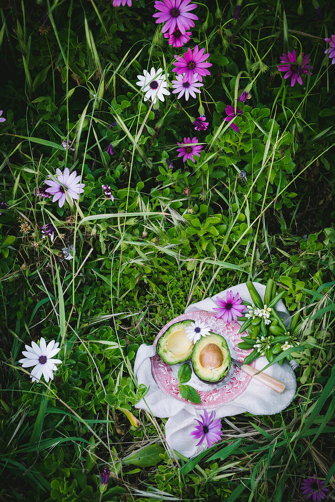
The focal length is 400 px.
- distance from the white linen napkin seen at [241, 404] to the avocado half with pit seen at [211, 358]: 0.114 m
- the white daisy flower seen at [41, 359] width across: 0.072 m
- breadth of the avocado half with pit seen at [211, 358]: 0.076 m
- length of the wooden spoon handle: 0.095 m
